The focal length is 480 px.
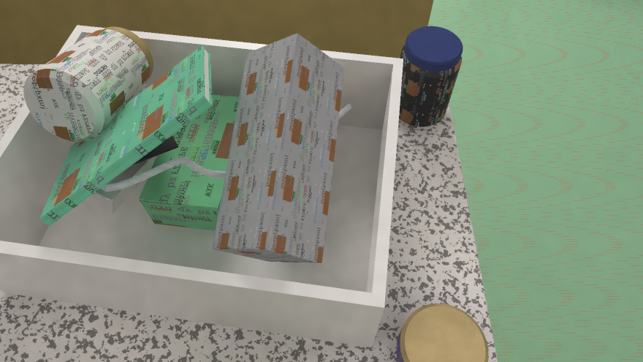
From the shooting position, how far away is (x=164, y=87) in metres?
0.468

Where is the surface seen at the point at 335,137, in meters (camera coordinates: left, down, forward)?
(-0.013, -0.043, 0.471)

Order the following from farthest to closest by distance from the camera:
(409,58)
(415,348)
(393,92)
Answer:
1. (409,58)
2. (393,92)
3. (415,348)

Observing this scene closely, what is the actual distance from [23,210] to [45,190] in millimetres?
39

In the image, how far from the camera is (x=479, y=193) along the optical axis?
151.5 cm

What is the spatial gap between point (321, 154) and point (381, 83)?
176 millimetres

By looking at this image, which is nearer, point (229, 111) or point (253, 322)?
point (253, 322)

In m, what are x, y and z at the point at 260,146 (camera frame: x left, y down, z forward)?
(0.055, -0.031, 0.431)

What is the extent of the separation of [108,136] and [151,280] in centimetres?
14.9

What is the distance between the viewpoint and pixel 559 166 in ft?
5.164

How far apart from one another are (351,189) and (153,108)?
25.9cm

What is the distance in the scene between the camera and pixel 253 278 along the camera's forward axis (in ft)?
1.342

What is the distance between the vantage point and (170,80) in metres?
0.473

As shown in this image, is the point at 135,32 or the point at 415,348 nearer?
the point at 415,348

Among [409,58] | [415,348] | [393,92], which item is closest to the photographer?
[415,348]

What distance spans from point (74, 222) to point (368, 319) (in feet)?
1.223

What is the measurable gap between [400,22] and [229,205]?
0.581 meters

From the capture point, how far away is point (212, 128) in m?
0.581

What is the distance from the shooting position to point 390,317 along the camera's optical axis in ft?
1.679

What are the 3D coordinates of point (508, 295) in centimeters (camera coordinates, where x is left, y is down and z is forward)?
(-51.8, 31.5, 132.9)

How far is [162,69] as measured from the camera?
61.9 centimetres

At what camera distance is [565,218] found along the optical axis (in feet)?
4.807
